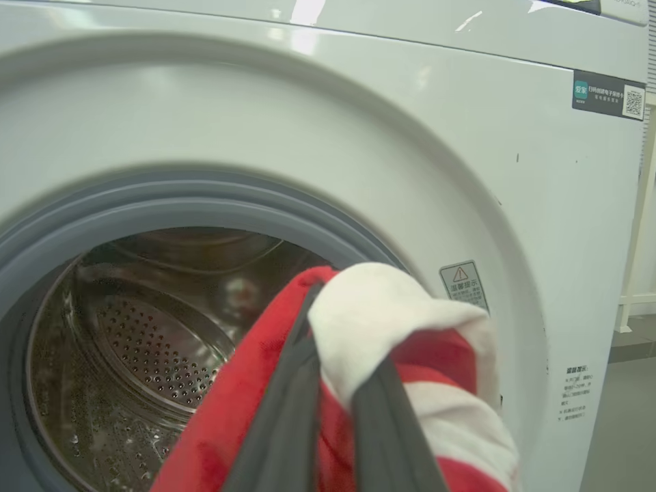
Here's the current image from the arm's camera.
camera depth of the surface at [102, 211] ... 0.175 metres
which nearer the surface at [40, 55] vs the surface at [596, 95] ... The surface at [40, 55]
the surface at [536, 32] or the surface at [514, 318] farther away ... The surface at [514, 318]
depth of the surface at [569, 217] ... 0.202 metres
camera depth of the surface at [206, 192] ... 0.181 metres
